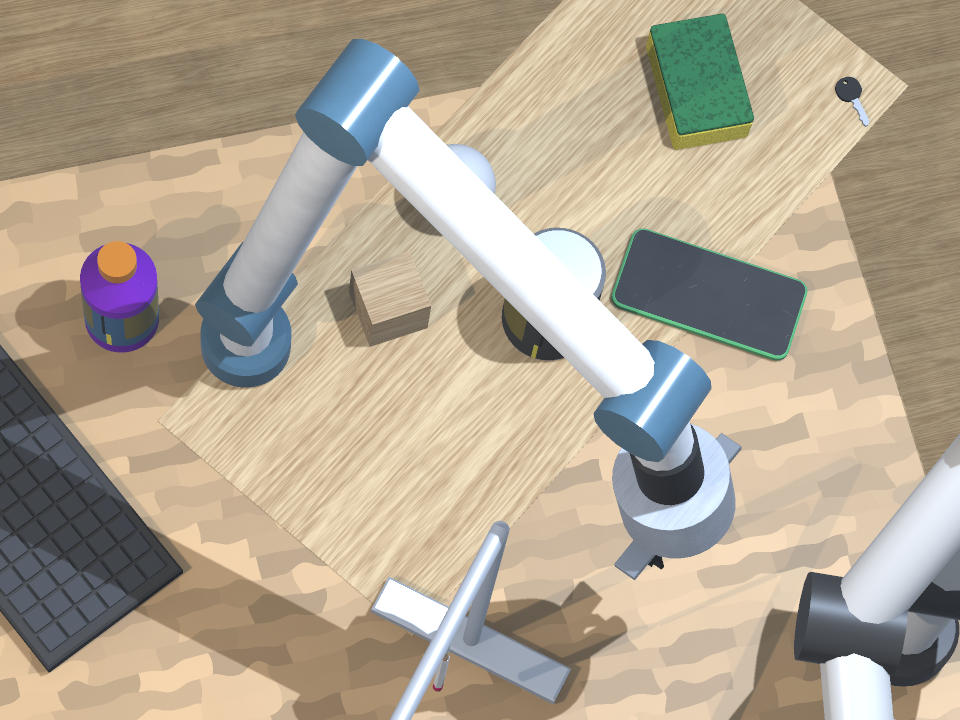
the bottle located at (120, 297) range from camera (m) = 2.5
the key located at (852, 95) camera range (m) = 2.7
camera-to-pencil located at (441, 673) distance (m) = 2.3
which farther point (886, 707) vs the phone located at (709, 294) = phone located at (709, 294)
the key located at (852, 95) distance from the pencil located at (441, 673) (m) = 0.7
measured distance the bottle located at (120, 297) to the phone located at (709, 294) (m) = 0.5
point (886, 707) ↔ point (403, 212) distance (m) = 0.6
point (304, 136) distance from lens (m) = 2.1
